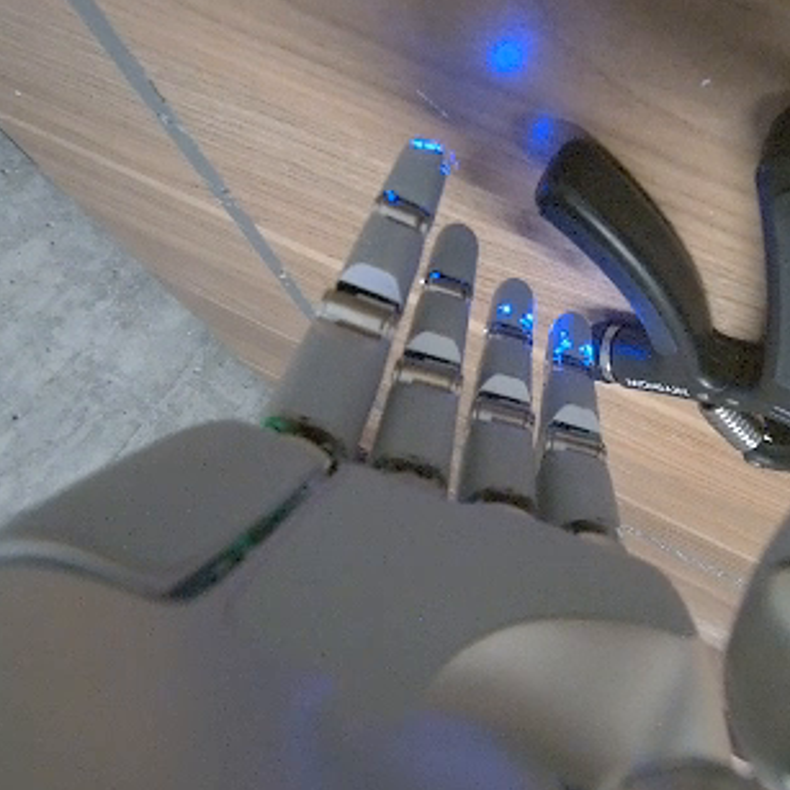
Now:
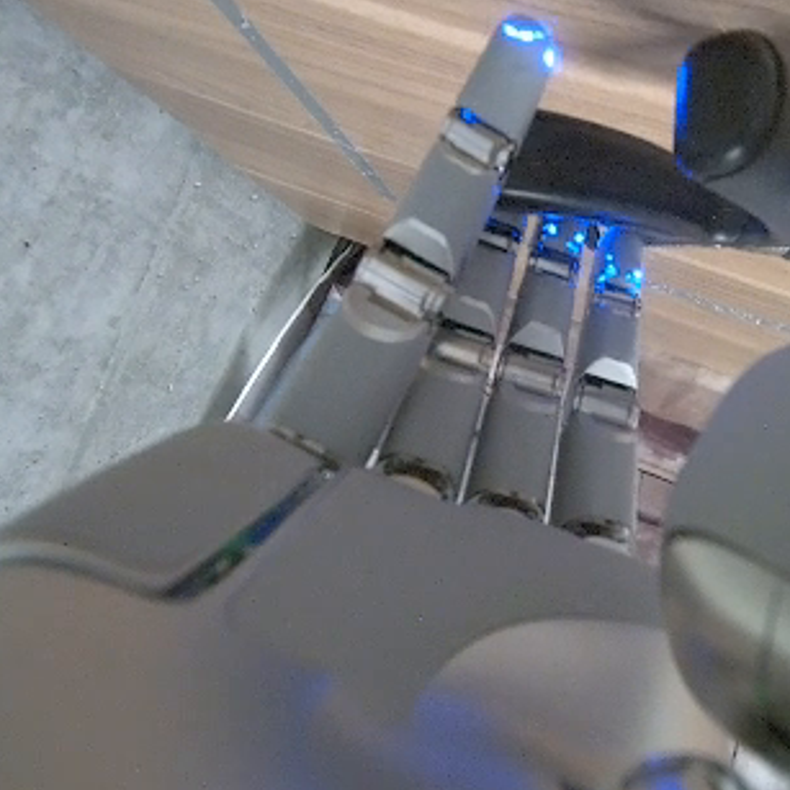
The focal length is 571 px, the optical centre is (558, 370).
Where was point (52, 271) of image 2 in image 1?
[31, 443]
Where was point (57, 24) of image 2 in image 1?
[112, 235]
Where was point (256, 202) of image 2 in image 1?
[248, 388]
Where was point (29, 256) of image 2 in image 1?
[13, 428]
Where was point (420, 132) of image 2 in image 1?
hidden
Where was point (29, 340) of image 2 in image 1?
out of view
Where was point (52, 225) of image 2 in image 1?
[46, 400]
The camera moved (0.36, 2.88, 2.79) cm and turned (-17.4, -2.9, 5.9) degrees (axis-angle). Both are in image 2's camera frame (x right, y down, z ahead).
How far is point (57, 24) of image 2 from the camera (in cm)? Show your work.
In image 1: (112, 235)
Lens distortion: small, but non-square pixels can throw off triangulation
Estimated depth: about 42.4 cm
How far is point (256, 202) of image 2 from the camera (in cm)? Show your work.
In image 1: (248, 388)
Lens distortion: small, but non-square pixels can throw off triangulation
Estimated depth: about 69.4 cm
